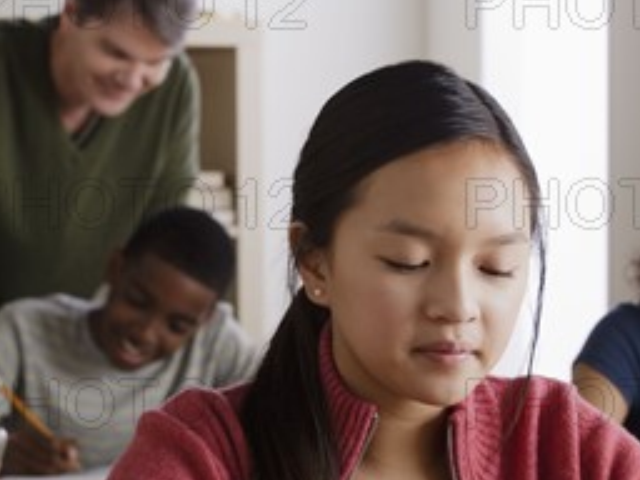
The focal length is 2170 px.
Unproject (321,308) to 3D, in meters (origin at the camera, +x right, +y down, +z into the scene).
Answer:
(0.00, 0.05, 1.61)

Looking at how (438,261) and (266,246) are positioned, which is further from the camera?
(266,246)

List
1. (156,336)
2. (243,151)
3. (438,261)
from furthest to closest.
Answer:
(243,151), (156,336), (438,261)

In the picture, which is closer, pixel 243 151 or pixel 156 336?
pixel 156 336

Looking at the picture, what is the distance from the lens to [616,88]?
4234 millimetres

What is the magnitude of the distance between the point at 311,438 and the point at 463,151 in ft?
0.74

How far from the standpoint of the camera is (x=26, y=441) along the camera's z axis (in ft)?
12.6

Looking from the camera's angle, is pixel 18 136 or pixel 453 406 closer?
pixel 453 406

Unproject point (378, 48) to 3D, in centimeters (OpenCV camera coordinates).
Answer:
(15, -47, 542)

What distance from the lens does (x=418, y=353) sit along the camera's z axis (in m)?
1.49

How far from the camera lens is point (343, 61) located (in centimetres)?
537

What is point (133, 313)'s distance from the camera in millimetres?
4119

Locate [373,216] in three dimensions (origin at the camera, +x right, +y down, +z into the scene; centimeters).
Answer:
(4, -2, 151)

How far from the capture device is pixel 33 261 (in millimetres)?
4530

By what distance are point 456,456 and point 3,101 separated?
8.96ft

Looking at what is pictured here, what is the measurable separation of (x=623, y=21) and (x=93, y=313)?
1.16 meters

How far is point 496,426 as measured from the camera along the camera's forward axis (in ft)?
5.21

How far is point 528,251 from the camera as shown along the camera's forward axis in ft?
4.93

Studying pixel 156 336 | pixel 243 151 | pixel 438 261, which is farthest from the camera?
pixel 243 151

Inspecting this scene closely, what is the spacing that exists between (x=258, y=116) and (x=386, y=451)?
3367 millimetres

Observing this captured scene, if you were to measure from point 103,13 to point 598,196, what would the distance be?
118 cm

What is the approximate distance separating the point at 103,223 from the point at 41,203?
21 centimetres

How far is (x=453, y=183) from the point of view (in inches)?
59.0
